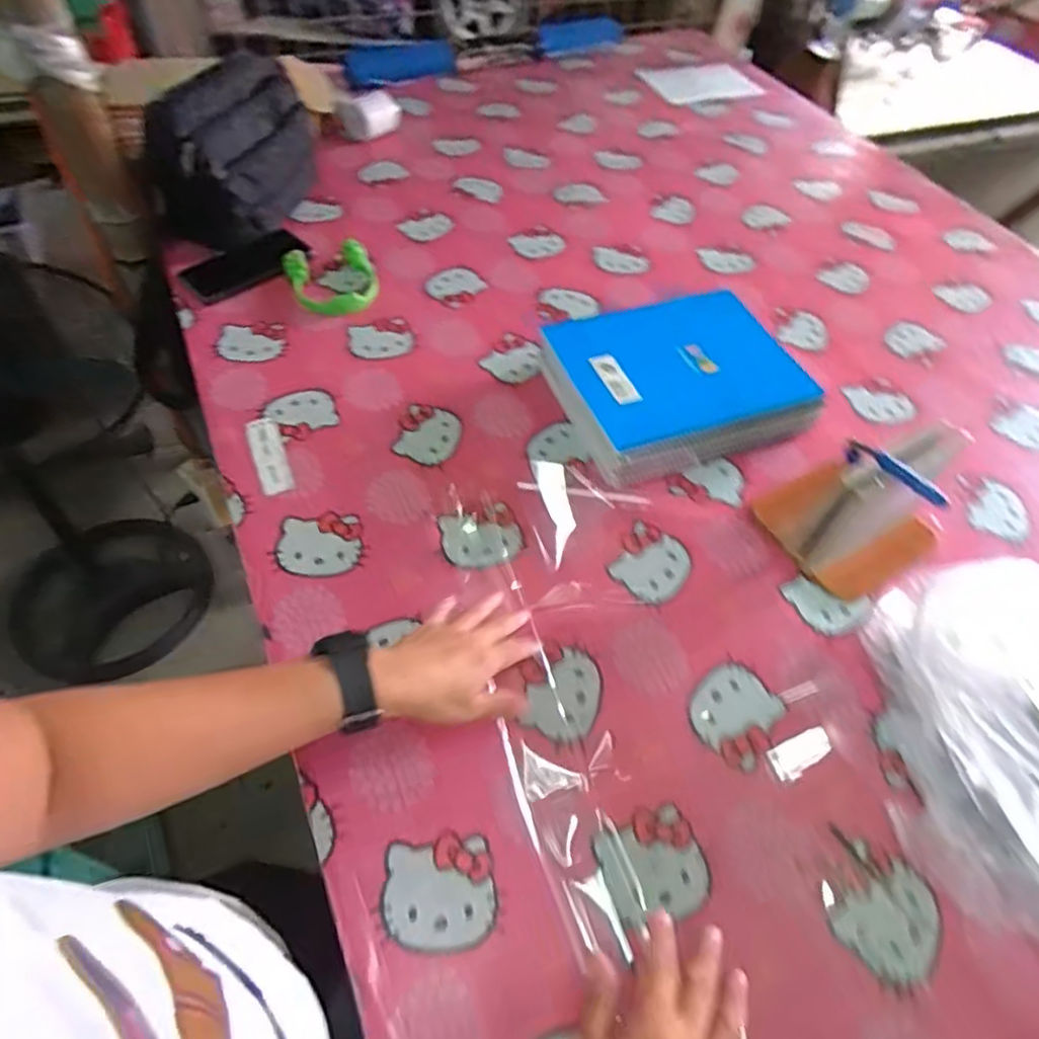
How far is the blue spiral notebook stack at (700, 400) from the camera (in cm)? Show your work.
Opposite edges: (563, 412), (789, 353)
Actual span ≈ 26.4 cm
Span in pixels = √((789 − 563)² + (412 − 353)²) = 234 px
Focal length ≈ 670 px
Distance from the camera = focal length × actual span ÷ span in pixels = 670 × 26.4 ÷ 234 = 75.6 cm
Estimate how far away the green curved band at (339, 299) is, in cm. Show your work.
Opposite edges: (291, 288), (376, 272)
Actual span ≈ 11.0 cm
Span in pixels = √((376 − 291)² + (288 − 272)²) = 86 px
Distance from the camera = focal length × actual span ÷ span in pixels = 670 × 11.0 ÷ 86 = 85.7 cm
